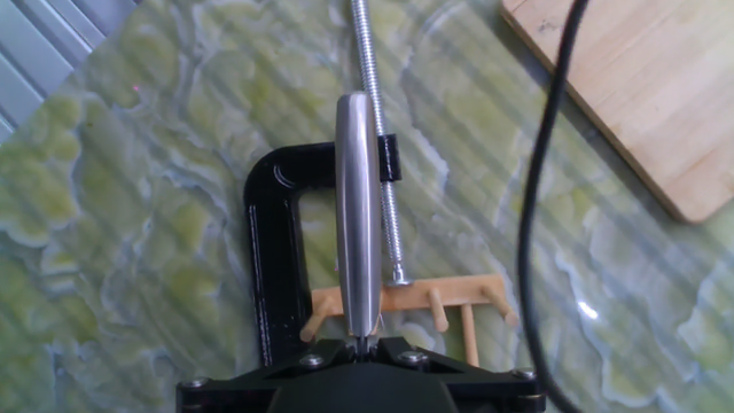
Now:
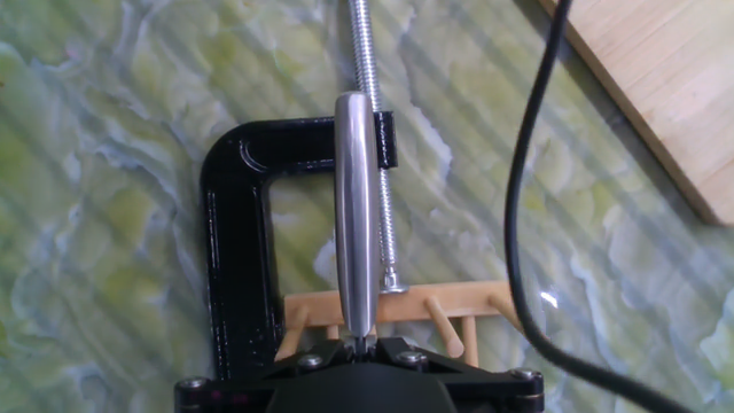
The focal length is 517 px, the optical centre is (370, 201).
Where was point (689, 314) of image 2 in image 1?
[666, 302]
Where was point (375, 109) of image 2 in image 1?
[381, 132]
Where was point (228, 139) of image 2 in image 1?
[265, 161]
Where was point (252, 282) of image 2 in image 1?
[286, 278]
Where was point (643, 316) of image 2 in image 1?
[623, 303]
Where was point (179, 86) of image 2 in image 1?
[225, 121]
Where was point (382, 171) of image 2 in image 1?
[388, 184]
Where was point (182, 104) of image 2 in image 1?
[228, 135]
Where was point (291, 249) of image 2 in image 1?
[317, 250]
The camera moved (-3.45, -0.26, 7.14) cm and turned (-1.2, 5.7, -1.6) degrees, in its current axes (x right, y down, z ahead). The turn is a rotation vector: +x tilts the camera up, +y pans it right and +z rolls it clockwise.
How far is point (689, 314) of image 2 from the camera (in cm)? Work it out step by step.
Match in image 1: (666, 302)
Lens distortion: small
Without the rotation = (666, 302) rotated by (1.2, -5.7, 1.6) degrees = (598, 293)
Parallax in x = 598 − 689 = -91 px
Pixels from centre = 598 − 370 = 228 px
Depth = (focal length × move right − pixels from centre × move ahead) / parallax = (517 × (-3.45) − 228 × 7.14) / (-91) = (-1783.65 − 1627.92) / (-91) = -3411.57 / (-91) = 37.5 cm
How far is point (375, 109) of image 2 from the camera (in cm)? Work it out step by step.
Match in image 1: (381, 132)
Lens distortion: small
Without the rotation = (381, 132) rotated by (1.2, -5.7, 1.6) degrees = (332, 120)
Parallax in x = 332 − 375 = -43 px
Pixels from centre = 332 − 370 = -38 px
Depth = (focal length × move right − pixels from centre × move ahead) / parallax = (517 × (-3.45) − (-38) × 7.14) / (-43) = (-1783.65 − (-271.32)) / (-43) = -1512.33 / (-43) = 35.2 cm
